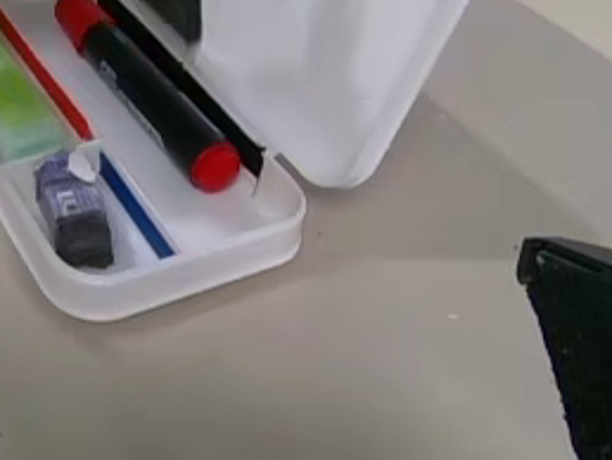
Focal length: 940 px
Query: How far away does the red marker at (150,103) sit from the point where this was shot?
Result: 30.3 cm
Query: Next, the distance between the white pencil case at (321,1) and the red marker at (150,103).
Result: 6.3 cm
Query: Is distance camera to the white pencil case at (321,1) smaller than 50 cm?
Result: yep
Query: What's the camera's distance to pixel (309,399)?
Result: 24.2 cm
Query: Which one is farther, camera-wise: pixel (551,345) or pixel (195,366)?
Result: pixel (195,366)
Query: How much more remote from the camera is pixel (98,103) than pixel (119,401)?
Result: 9.3 cm
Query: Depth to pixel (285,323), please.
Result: 26.1 cm
